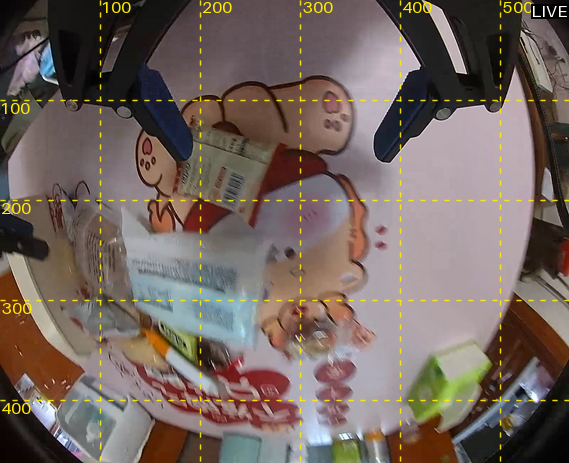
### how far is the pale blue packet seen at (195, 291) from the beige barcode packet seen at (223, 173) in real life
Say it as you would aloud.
ten centimetres

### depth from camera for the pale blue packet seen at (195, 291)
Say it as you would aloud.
seventeen centimetres

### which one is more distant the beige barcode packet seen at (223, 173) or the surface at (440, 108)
the beige barcode packet seen at (223, 173)

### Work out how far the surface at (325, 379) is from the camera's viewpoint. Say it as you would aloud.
twenty-four centimetres

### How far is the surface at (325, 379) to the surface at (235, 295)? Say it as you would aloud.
nineteen centimetres

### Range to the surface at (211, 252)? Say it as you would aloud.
sixteen centimetres

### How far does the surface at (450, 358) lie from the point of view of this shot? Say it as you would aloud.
twenty centimetres

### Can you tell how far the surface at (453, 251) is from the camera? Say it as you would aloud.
eighteen centimetres

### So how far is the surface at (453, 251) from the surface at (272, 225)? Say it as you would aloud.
nineteen centimetres

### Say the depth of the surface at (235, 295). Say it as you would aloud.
seventeen centimetres

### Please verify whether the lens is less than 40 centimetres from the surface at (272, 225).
yes

